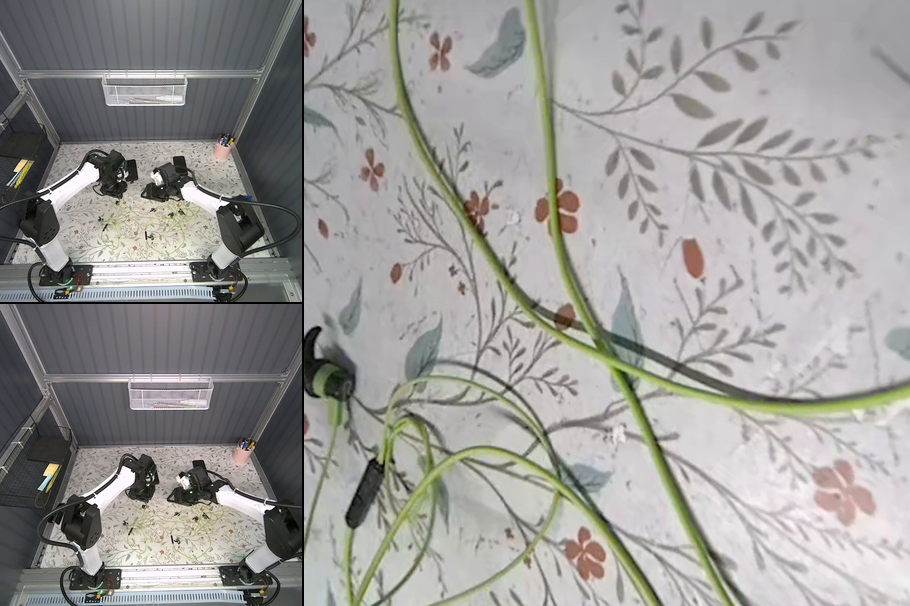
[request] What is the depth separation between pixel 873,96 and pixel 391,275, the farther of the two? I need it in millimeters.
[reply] About 121 millimetres.
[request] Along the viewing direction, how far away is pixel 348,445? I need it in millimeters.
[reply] About 321 millimetres.
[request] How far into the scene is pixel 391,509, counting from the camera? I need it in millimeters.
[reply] About 307 millimetres.
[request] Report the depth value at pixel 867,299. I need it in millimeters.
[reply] About 174 millimetres.
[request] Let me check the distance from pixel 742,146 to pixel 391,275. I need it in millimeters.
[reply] About 149 millimetres.
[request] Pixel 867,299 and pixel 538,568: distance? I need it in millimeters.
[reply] About 136 millimetres.
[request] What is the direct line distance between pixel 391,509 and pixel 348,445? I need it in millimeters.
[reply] About 32 millimetres.
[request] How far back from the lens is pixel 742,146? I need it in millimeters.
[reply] About 189 millimetres.
